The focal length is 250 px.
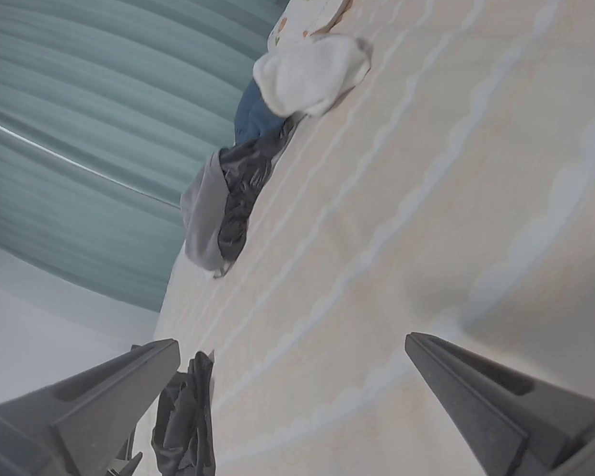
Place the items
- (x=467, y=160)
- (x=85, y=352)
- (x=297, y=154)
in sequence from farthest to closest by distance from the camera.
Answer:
(x=85, y=352)
(x=297, y=154)
(x=467, y=160)

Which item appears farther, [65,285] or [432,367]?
[65,285]

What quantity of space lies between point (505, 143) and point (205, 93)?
161.7 cm

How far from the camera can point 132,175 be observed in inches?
61.24

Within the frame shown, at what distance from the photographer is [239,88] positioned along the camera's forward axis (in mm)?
1330

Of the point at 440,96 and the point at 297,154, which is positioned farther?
the point at 297,154

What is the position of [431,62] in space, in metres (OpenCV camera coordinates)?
(0.119, -0.149, 0.170)

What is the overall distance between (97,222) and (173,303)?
1.417 m

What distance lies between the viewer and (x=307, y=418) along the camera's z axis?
166 mm

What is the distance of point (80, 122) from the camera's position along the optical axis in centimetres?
121.8

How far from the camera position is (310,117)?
0.381m

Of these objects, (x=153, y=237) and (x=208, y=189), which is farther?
(x=153, y=237)

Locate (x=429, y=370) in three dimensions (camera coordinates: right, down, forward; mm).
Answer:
(46, 47, 77)

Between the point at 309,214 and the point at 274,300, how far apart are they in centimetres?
10.4

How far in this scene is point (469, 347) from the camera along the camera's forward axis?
9.8 centimetres

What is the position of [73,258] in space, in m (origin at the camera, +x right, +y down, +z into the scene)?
(-2.192, 0.245, 1.909)

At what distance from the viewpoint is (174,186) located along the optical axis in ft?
5.519

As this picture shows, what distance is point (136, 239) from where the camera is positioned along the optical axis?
1920 mm

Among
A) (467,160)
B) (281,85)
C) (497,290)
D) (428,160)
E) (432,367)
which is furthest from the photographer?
(281,85)

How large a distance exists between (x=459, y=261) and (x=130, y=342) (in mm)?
3062

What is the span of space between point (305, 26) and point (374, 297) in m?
0.602

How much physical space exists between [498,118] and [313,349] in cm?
20.5

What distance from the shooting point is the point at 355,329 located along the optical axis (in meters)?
0.164
